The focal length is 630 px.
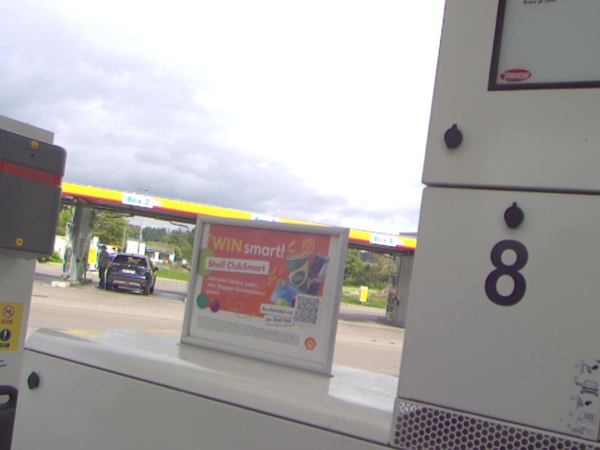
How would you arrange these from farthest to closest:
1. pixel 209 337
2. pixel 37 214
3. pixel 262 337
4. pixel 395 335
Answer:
1. pixel 395 335
2. pixel 262 337
3. pixel 209 337
4. pixel 37 214

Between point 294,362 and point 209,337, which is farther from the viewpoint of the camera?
point 209,337

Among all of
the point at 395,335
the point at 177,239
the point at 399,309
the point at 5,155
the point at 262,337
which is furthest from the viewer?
the point at 399,309

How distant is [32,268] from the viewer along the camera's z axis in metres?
2.28

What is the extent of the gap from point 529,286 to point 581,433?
76.9ft

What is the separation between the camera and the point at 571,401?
1039 centimetres

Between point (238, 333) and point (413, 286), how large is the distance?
1298cm

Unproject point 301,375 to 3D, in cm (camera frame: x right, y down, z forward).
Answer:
(5, 266, 1134)

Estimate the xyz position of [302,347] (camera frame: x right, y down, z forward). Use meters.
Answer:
(0.10, 2.99, 15.66)

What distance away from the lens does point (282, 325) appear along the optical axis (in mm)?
21033

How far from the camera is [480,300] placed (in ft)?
86.7

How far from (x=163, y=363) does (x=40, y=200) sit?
353 inches

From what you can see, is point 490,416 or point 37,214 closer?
point 37,214

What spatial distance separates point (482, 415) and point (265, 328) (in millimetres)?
10895

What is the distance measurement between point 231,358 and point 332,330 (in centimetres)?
1009

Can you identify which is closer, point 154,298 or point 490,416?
point 490,416

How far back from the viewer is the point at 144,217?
30.2 m

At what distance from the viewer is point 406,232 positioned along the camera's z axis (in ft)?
104

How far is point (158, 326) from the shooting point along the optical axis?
15.9m

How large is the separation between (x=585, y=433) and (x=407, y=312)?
19.7 meters

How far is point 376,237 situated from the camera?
25.6m

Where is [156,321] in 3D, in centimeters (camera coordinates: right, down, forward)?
(-382, 251, 1701)

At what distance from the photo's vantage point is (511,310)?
24838 mm
